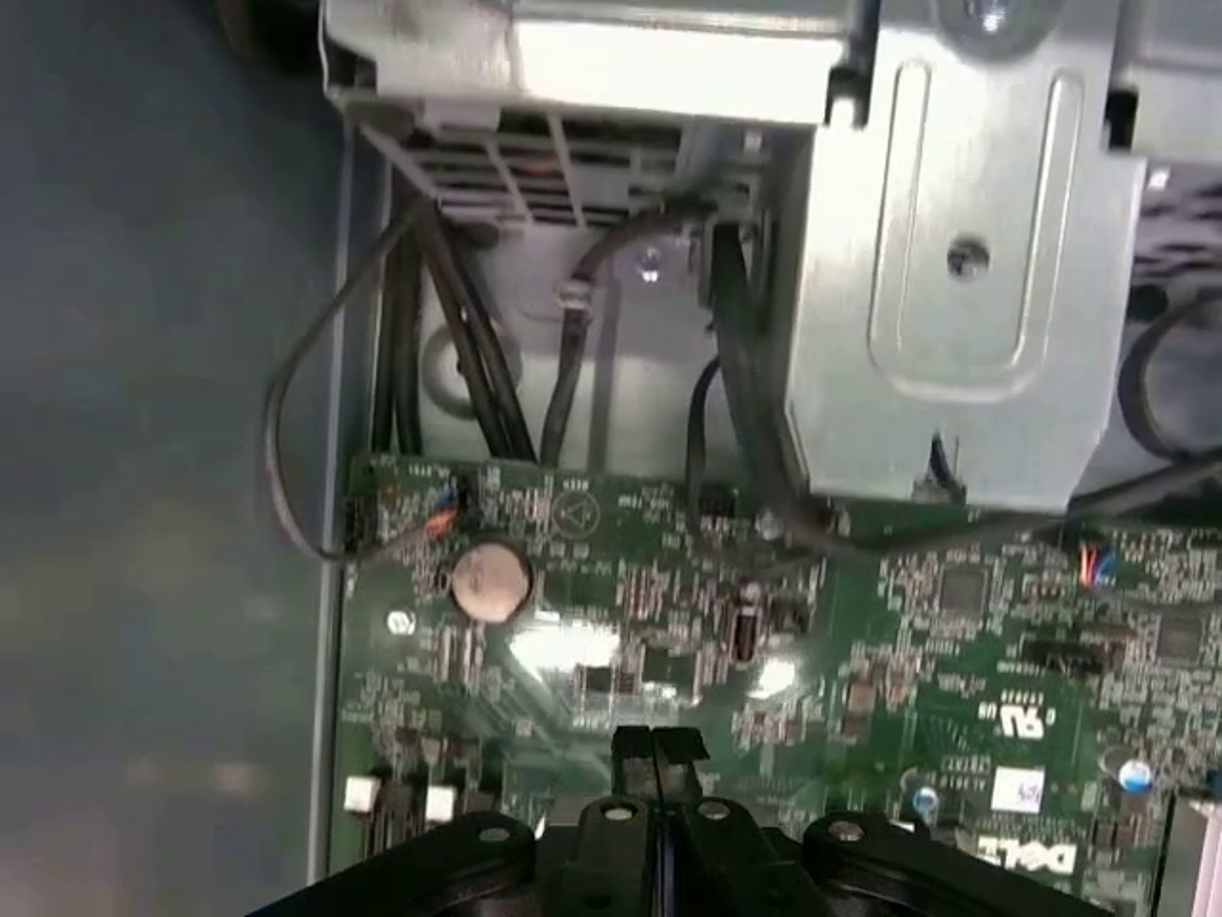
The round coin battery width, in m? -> 0.022 meters.
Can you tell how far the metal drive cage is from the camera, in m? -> 0.110 meters.
